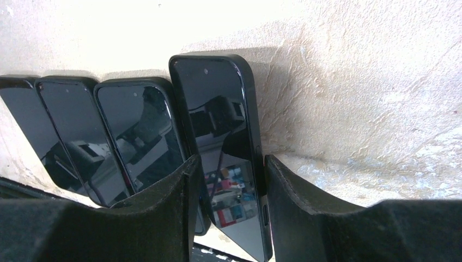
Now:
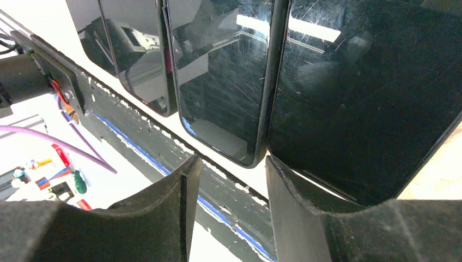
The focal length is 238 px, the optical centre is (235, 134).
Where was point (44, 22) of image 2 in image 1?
[2, 155]
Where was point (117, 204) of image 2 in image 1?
on the gripper
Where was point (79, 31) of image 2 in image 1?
[41, 160]
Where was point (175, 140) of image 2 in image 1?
hidden
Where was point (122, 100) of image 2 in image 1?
hidden
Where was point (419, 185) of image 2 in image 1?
hidden
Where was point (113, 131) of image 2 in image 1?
hidden
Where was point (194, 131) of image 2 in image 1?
hidden
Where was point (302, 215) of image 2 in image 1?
on the gripper
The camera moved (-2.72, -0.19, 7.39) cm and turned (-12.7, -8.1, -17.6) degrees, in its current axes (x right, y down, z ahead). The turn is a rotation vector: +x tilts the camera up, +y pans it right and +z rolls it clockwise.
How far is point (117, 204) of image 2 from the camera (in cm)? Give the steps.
Same point in image 1: it moves with the camera, so can't triangulate
Depth ≈ 7.4 cm
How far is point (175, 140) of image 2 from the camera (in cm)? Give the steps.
Same point in image 1: hidden, so can't triangulate
Depth ≈ 23.0 cm
